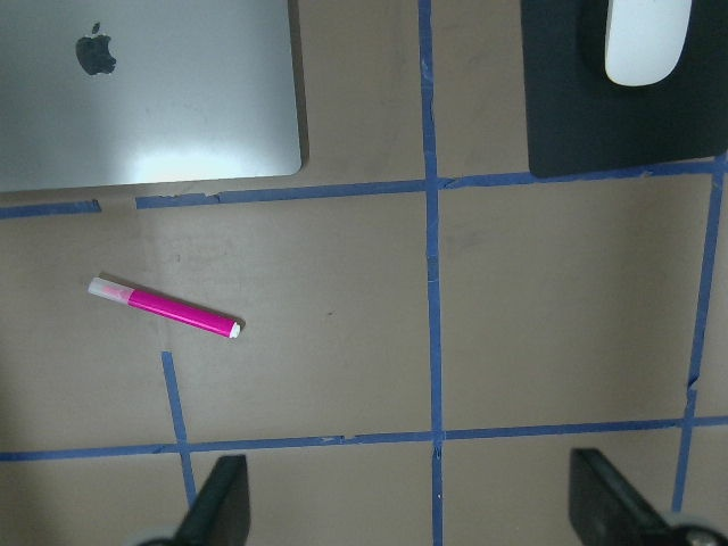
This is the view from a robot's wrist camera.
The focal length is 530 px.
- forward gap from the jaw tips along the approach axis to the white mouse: 10.1 inches.
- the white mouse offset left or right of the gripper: 7.6 inches right.
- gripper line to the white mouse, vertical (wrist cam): 8.3 inches up.
